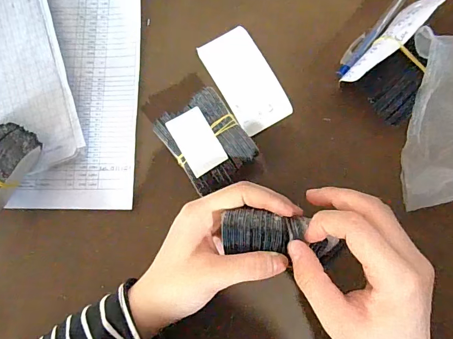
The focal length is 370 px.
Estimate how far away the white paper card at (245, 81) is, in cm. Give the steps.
Endpoints: (219, 36), (273, 124)
Real span ~ 9.8 cm
Span in pixels = sqrt((273 - 219)**2 + (124 - 36)**2) = 103 px
Depth = focal length * real span / span in pixels = 370 * 9.8 / 103 = 35.2 cm
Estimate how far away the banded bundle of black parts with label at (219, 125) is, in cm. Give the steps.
Endpoints: (165, 111), (219, 187)
Real span ~ 8.2 cm
Span in pixels = sqrt((219 - 165)**2 + (187 - 111)**2) = 93 px
Depth = focal length * real span / span in pixels = 370 * 8.2 / 93 = 32.6 cm
